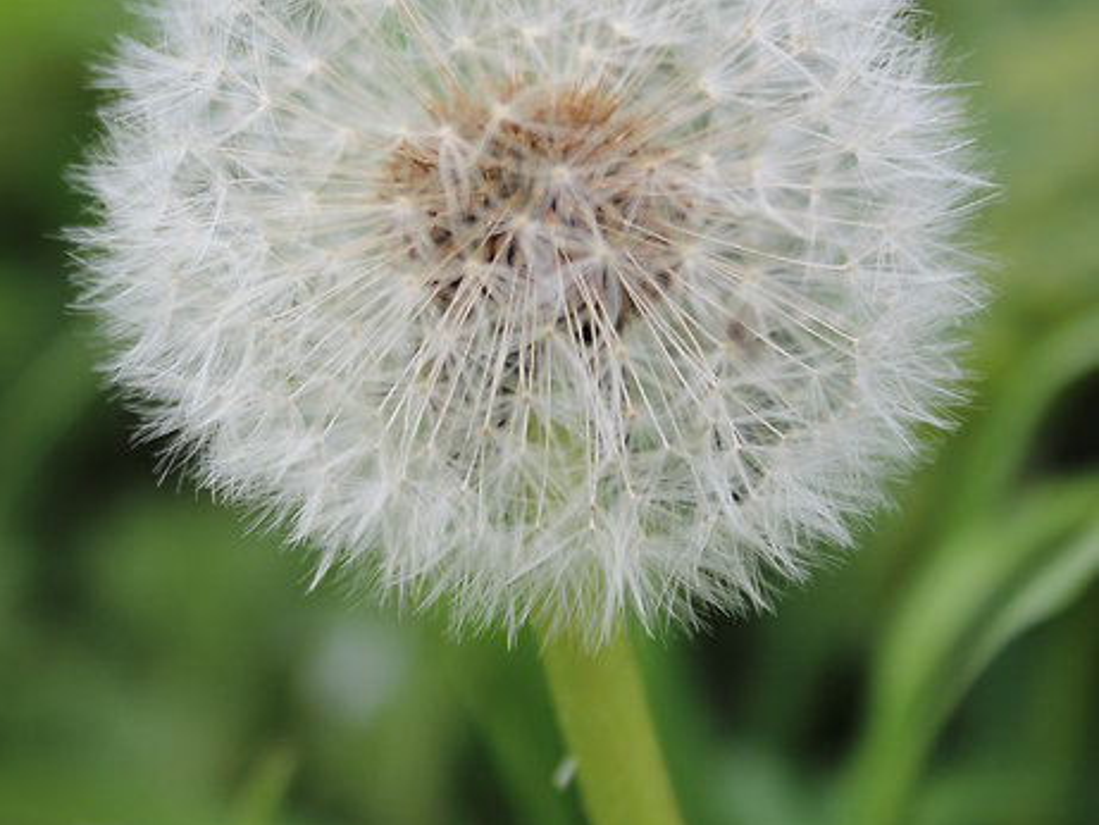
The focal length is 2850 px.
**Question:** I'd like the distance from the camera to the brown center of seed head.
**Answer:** 5.5in

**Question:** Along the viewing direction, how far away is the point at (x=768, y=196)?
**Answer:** 5.7in

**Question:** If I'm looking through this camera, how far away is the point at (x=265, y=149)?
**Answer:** 5.9in

